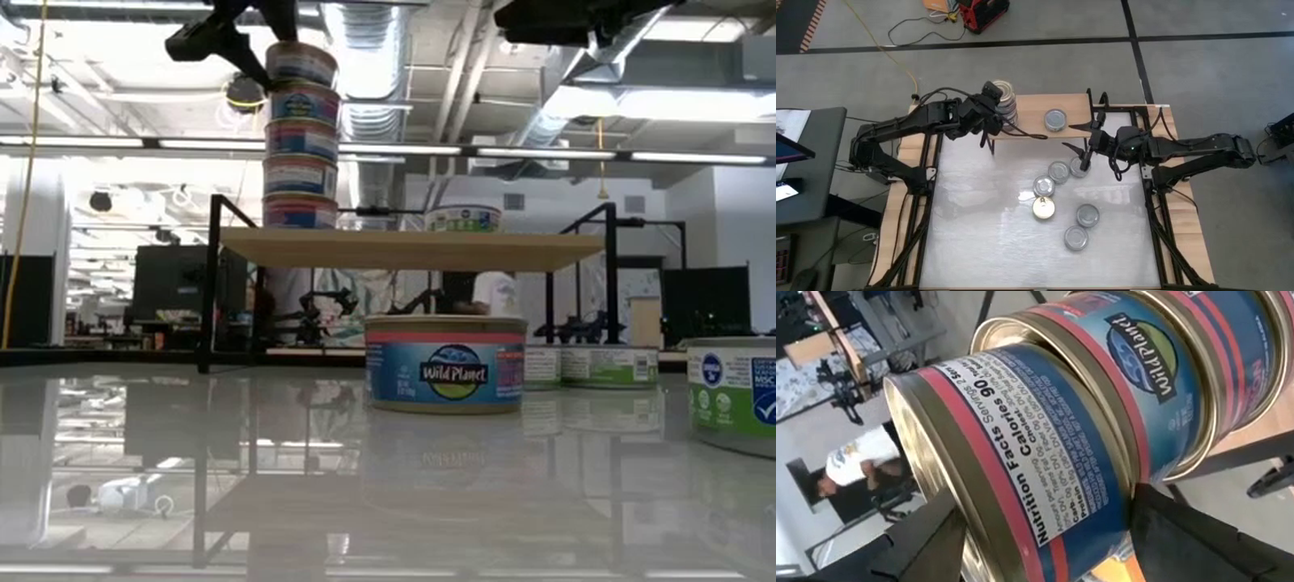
**Question:** Taking the spot at (1267, 428) as the closer one, how much farther is the spot at (882, 352)? Answer in millimeters.
**Answer:** The spot at (882, 352) is farther by 3027 mm.

**Question:** Compute the depth of the spot at (906, 501) in camera coordinates. Answer in millimeters.
**Answer:** 3416 mm or so.

**Question:** Depth to the top can at (1020, 478), please. Answer in millimeters.
**Answer:** It's 85 mm away.

**Question:** Give me the depth of the spot at (1040, 370). Answer in millimeters.
**Answer:** Close to 97 mm.

**Question:** How much distance separates the camera from the spot at (1000, 558)? Answer in millimeters.
**Answer:** It's 84 mm away.

**Question:** Please report the distance between the lens and the spot at (981, 499). Answer in millimeters.
**Answer:** Somewhere near 82 mm.

**Question:** Where along the depth axis is the spot at (827, 292), counting from the camera? Answer in millimeters.
**Answer:** Its depth is about 3234 mm.

